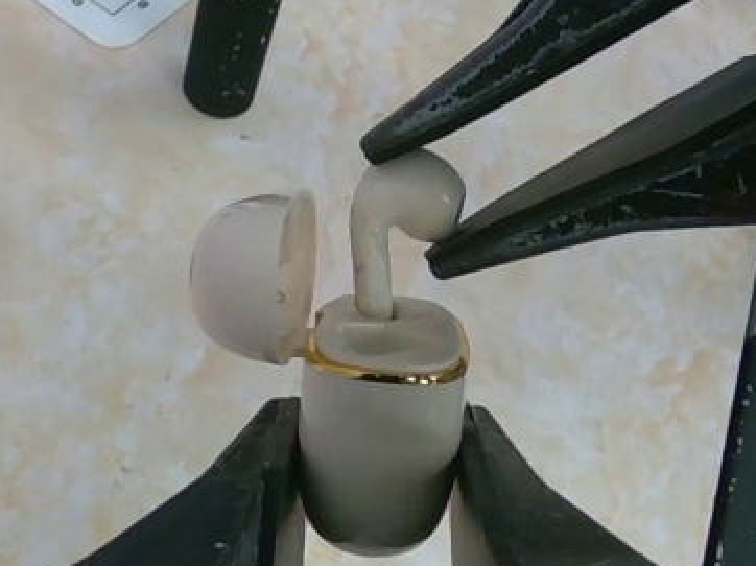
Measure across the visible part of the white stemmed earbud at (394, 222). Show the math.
Actual span ≈ 2.3 cm
Endpoints: (356, 277), (439, 159)
Span in pixels = √((439 − 356)² + (277 − 159)²) = 144 px
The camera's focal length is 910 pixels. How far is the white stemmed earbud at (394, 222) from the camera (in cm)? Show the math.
Depth = focal length × actual span / span in pixels = 910 × 2.3 / 144 = 14.5 cm
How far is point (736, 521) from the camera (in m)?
0.46
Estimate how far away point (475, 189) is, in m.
0.52
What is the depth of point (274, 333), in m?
0.11
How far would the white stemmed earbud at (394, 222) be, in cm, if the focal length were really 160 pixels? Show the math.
Depth = focal length × actual span / span in pixels = 160 × 2.3 / 144 = 2.6 cm
